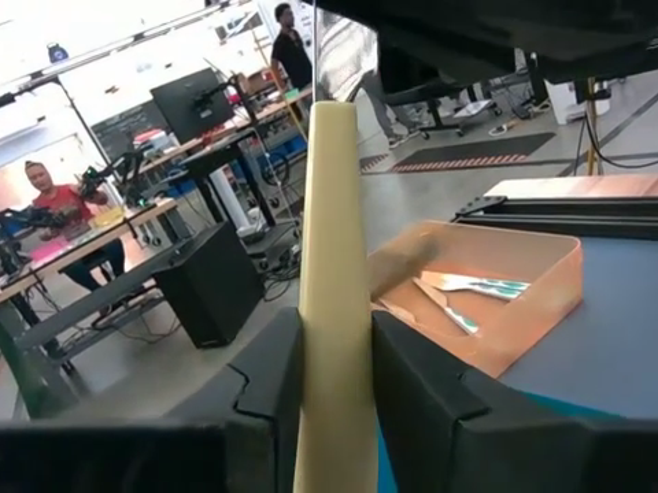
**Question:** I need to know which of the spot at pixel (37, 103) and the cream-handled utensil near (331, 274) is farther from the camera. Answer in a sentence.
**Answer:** Of the spot at pixel (37, 103) and the cream-handled utensil near (331, 274), the one farther from the camera is the spot at pixel (37, 103).

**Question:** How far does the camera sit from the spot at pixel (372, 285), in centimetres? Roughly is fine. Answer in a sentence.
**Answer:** In this image, the depth of the spot at pixel (372, 285) is roughly 65 centimetres.

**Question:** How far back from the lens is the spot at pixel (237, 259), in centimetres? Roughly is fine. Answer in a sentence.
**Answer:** The estimated depth of the spot at pixel (237, 259) from the camera is 288 centimetres.

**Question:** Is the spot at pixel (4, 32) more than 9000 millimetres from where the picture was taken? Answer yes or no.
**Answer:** no

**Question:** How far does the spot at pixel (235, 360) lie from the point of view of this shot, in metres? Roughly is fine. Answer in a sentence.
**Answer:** Relative to the camera, the spot at pixel (235, 360) sits at a depth of 0.07 metres.

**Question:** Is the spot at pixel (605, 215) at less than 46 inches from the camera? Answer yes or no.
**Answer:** yes

